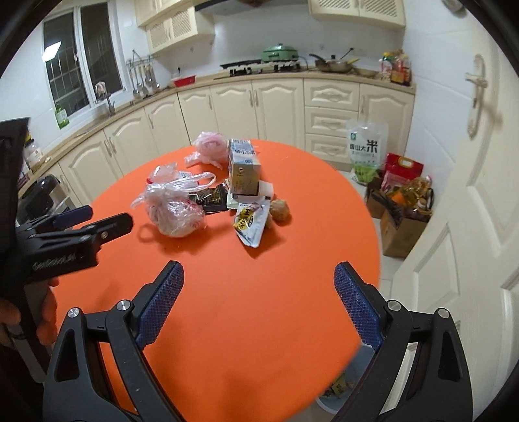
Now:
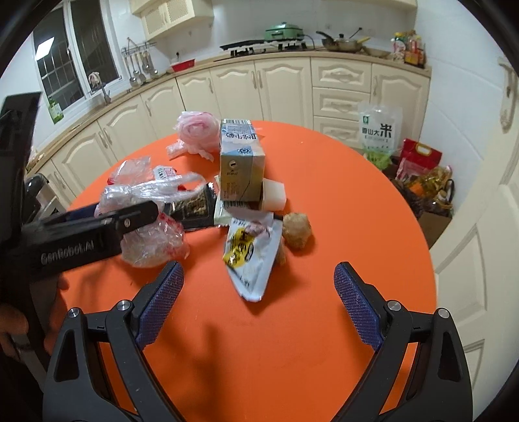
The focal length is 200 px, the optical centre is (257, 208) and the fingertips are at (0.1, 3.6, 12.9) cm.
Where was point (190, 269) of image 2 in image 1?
[205, 243]
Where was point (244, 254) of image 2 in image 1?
[247, 222]
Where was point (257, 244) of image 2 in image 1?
[255, 215]
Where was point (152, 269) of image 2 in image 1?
[181, 238]
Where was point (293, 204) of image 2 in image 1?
[278, 196]
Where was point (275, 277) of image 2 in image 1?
[266, 236]
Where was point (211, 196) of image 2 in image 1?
[224, 191]
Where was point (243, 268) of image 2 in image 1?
[246, 230]
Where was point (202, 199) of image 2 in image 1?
[217, 193]
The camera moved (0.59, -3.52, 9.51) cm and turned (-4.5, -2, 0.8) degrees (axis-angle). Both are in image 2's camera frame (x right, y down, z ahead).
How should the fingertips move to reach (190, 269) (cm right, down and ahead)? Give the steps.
Match in image 1: (205, 243)
Lens distortion: too large to triangulate
Depth by eye ≈ 15.1 cm
Right of the camera ≈ -5.4 cm
Down from the camera ≈ 5.0 cm
Offset = (right, down, depth) − fingertips = (-5.4, 5.0, 15.1) − (0.1, 3.6, 12.9) = (-5.5, 1.4, 2.2) cm
Between the fingers? no
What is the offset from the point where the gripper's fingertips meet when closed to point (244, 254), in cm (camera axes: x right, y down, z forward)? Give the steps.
Match in image 1: (247, 222)
Lens distortion: small
Without the rotation = (247, 222) rotated by (4.5, 2, -0.8) degrees = (254, 206)
Parallax in y = 206 − 254 = -48 px
Pixels from centre = 206 − 208 = -2 px
Depth = (focal length × move down − pixels from centre × move ahead) ÷ parallax = (200 × (-3.52) − (-2) × 9.51) ÷ (-48) = (-704 − (-19.02)) ÷ (-48) = -684.98 ÷ (-48) = 14.3 cm
Right of the camera = (x − centre x) × depth ÷ focal length = (244 − 257) × 14.3 ÷ 200 = -0.9 cm
Down from the camera = (y − centre y) × depth ÷ focal length = (254 − 208) × 14.3 ÷ 200 = 3.3 cm
Offset = (right, down, depth) − fingertips = (-0.9, 3.3, 14.3) − (0.1, 3.6, 12.9) = (-1.0, -0.3, 1.4) cm
Between the fingers? maybe
